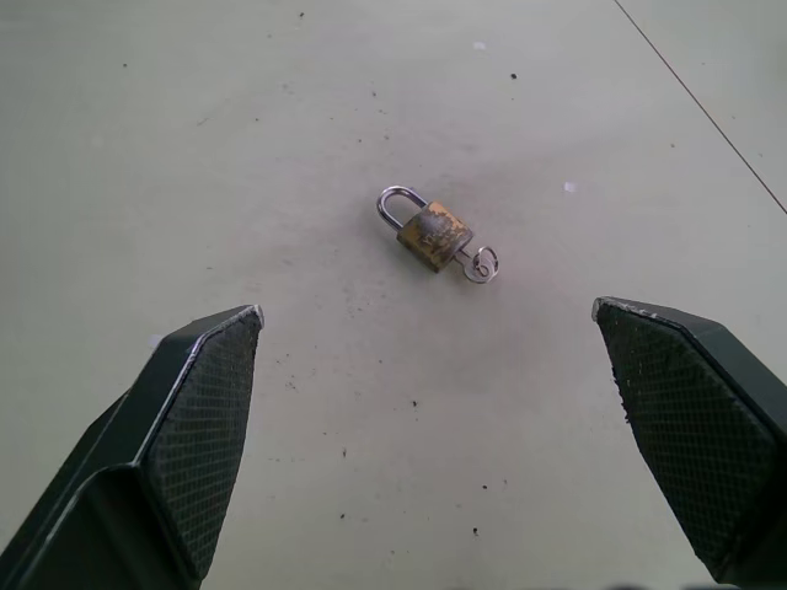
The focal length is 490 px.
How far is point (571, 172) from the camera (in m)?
0.233
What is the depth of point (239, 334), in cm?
8.8
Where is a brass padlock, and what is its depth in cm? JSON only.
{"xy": [435, 236], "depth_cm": 20.1}
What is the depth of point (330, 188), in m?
0.217
